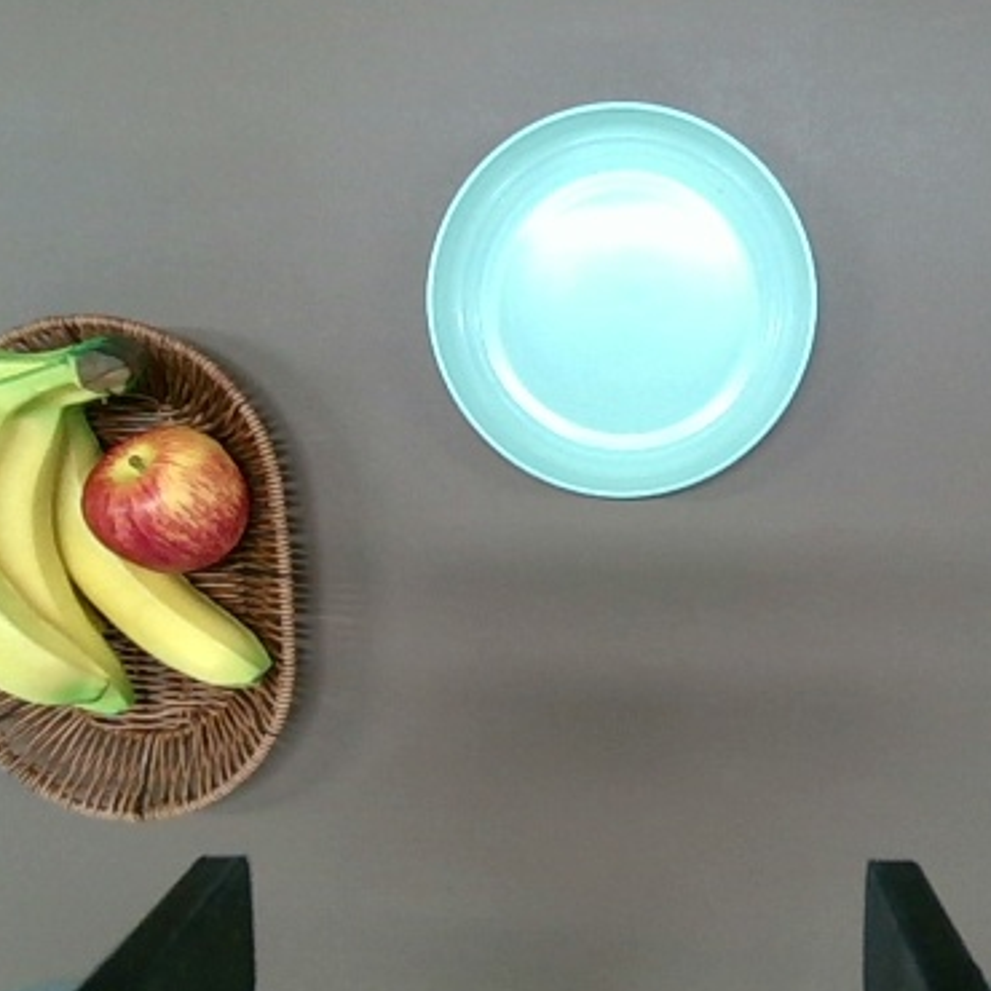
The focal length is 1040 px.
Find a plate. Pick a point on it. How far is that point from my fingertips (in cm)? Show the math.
Where the fingertips would meet: at (561, 880), depth ~ 16.4 cm
Plate: at (622, 269), depth ~ 54.0 cm
Forward = object depth - fingertip depth = 54.0 - 16.4 = 37.6 cm
Right of the fingertips ~ 0.8 cm
Down from the fingertips ~ -17.6 cm
Total distance = sqrt(forward**2 + right**2 + down**2) = sqrt(37.6**2 + 0.8**2 + (-17.6)**2) = 41.5 cm
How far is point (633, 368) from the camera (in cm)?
54.6
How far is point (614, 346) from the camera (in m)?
0.55
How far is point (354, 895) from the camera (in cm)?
60.8
